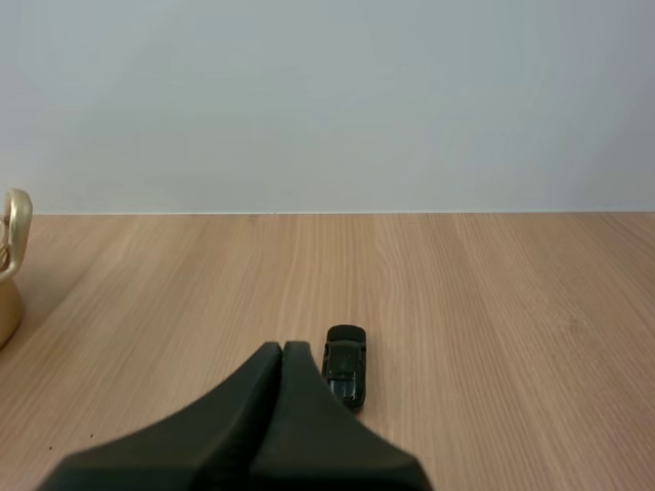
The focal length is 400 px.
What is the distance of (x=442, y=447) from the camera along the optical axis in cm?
22.1

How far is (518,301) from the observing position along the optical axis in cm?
31.5

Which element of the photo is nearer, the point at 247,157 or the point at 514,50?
the point at 514,50

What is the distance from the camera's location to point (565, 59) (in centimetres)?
33.8

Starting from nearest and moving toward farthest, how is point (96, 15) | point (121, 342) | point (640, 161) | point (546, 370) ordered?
point (546, 370) → point (121, 342) → point (96, 15) → point (640, 161)

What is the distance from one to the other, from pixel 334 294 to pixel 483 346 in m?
0.121

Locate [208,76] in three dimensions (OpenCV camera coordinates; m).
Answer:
(-0.110, -0.157, 0.357)

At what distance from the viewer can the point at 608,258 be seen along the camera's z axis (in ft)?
1.168

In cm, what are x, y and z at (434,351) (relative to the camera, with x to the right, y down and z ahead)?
(7.3, 7.1, 27.7)

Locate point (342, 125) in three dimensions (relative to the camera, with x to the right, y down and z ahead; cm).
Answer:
(1.2, -11.9, 37.8)

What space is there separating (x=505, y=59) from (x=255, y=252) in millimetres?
281

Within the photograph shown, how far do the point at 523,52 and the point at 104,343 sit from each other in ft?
1.349

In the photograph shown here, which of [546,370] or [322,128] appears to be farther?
[322,128]

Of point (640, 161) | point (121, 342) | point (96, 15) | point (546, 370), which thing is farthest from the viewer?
point (640, 161)

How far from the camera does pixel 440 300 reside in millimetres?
319

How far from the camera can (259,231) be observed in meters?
0.412

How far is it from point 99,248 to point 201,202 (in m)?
0.111

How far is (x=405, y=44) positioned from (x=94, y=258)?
34.8 cm

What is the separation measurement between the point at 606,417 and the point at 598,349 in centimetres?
5.7

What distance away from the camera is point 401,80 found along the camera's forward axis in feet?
1.155

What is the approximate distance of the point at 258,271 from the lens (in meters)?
0.357

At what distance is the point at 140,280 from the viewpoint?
35.1 centimetres

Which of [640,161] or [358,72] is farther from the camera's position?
[640,161]
